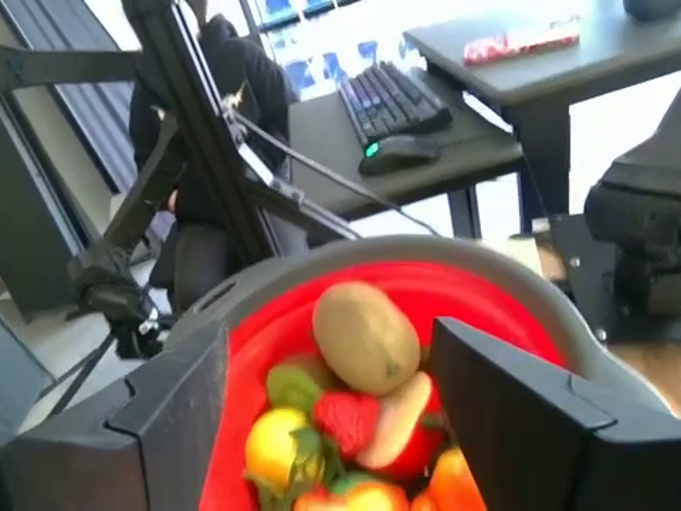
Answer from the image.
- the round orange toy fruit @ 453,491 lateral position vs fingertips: 51 mm to the right
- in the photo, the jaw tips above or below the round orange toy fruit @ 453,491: above
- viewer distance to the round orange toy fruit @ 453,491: 176 mm
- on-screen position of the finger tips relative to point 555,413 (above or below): above
